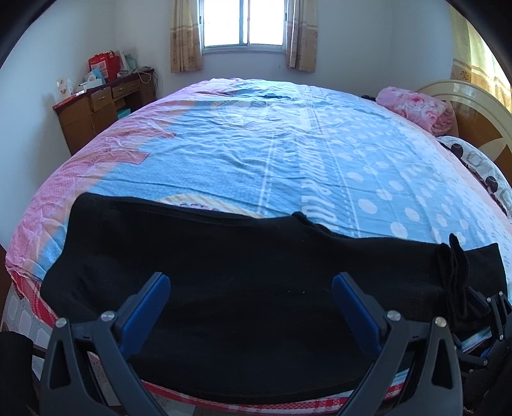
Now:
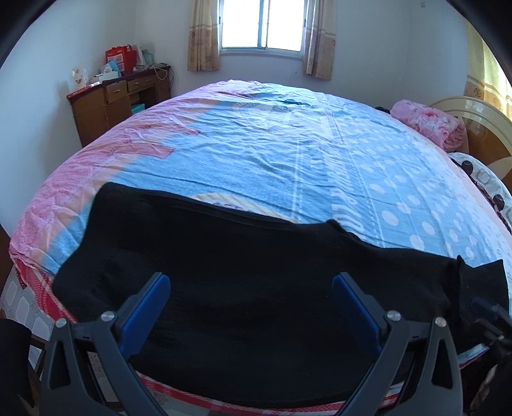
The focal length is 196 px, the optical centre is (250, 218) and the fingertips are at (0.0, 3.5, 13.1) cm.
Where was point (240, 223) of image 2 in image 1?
[200, 221]
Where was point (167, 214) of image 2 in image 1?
[133, 218]
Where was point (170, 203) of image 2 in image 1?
[137, 208]
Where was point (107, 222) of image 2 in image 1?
[83, 230]
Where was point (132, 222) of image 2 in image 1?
[103, 228]
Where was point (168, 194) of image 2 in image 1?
[136, 200]
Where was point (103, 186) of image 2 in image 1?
[78, 197]
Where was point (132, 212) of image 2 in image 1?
[103, 219]
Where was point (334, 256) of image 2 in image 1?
[299, 249]
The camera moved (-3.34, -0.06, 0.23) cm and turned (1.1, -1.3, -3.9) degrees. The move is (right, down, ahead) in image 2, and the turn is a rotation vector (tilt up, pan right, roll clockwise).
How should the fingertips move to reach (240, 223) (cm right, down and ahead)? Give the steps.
Match in image 1: (200, 221)
Lens distortion: small
Corrected for the turn = (200, 221) rotated by (-1.1, 1.3, 3.9) degrees = (204, 221)
Parallax in x = 204 - 240 = -36 px
Pixels from centre = 204 - 250 = -46 px
Depth = (focal length × move right - pixels from centre × move ahead) / parallax = (196 × (-3.34) - (-46) × 0.23) / (-36) = (-654.64 - (-10.58)) / (-36) = -644.06 / (-36) = 17.9 cm
Right of the camera = (x - centre x) × depth / focal length = (240 - 250) × 17.9 / 196 = -0.9 cm
Down from the camera = (y - centre y) × depth / focal length = (223 - 218) × 17.9 / 196 = 0.5 cm
Offset = (right, down, depth) - fingertips = (-0.9, 0.5, 17.9) - (0.0, 3.5, 13.1) = (-0.9, -3.0, 4.8) cm
Between the fingers? no
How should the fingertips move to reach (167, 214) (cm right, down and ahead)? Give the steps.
Match in image 1: (133, 218)
Lens distortion: too large to triangulate
Depth by eye ≈ 16.2 cm
Right of the camera ≈ -7.3 cm
Down from the camera ≈ -0.4 cm
Offset = (right, down, depth) - fingertips = (-7.3, -0.4, 16.2) - (0.0, 3.5, 13.1) = (-7.3, -3.9, 3.1) cm
Between the fingers? no
